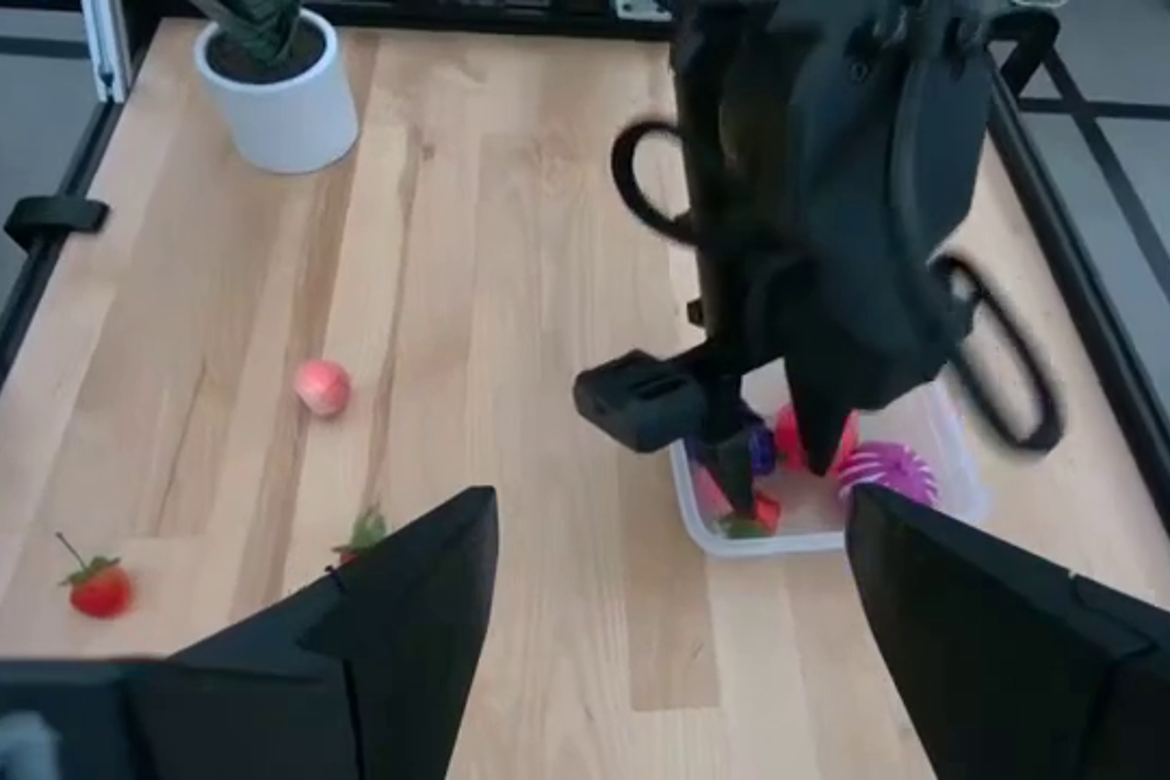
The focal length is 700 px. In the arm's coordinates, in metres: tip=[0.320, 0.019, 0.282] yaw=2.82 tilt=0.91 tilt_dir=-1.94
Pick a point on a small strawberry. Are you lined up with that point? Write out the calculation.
Small strawberry: pixel (102, 586)
Spot straight below the gripper: (590, 723)
Error right in the picture ≈ -0.254 m
Error up in the picture ≈ 0.058 m
Picture right, in the arm's axes = (cos(yaw), sin(yaw)) = (cos(2.82), sin(2.82)) = (-0.949, 0.316)
Picture up, in the arm's axes = (-sin(yaw), cos(yaw)) = (-0.316, -0.949)
Move = error right × picture right + error up × picture up = -0.254 × (-0.949, 0.316) + 0.058 × (-0.316, -0.949) = (0.223, -0.135) m
Goal = tip + move = (0.320, 0.019) + (0.223, -0.135) = (0.543, -0.116) m
Distance to move = √(0.223² + (-0.135)²) = 0.261 m
Lined up (within 0.02 m)? 0.261 ≥ 0.02, so no
